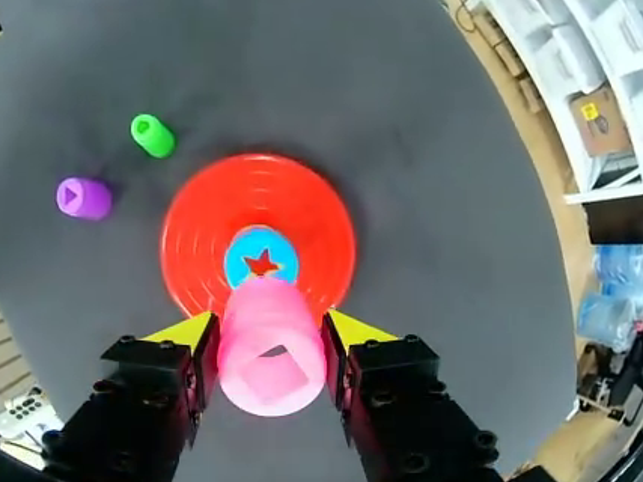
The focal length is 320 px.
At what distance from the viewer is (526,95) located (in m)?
1.139

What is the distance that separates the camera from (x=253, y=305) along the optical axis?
109mm

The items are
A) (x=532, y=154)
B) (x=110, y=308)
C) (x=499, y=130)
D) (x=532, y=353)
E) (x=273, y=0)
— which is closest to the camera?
(x=110, y=308)

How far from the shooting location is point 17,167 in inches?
8.74

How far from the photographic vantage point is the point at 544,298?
0.360 meters

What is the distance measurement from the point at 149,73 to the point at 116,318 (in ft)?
0.819

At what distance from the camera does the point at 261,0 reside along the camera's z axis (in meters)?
0.272

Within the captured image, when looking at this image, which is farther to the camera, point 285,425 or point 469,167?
point 469,167

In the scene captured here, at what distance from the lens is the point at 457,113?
0.321 meters

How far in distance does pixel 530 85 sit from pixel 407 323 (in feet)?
4.610

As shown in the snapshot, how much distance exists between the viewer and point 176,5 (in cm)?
25.2

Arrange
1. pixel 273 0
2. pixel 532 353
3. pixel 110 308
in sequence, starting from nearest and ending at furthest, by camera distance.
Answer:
pixel 110 308 → pixel 273 0 → pixel 532 353

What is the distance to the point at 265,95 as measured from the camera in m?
0.278

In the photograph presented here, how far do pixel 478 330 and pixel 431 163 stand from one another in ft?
0.660

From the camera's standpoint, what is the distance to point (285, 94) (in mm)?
282

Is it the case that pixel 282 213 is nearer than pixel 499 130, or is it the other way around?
pixel 282 213

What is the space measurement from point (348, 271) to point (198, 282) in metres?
0.129

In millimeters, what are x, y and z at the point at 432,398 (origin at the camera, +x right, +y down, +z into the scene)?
(29, 41, 72)

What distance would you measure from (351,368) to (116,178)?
0.912ft

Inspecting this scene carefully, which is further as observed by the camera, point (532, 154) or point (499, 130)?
point (532, 154)

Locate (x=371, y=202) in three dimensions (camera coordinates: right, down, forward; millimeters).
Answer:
(48, -36, 302)

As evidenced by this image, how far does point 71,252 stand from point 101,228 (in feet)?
0.149

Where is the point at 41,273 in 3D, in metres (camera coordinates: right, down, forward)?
(-0.287, 0.046, 0.236)
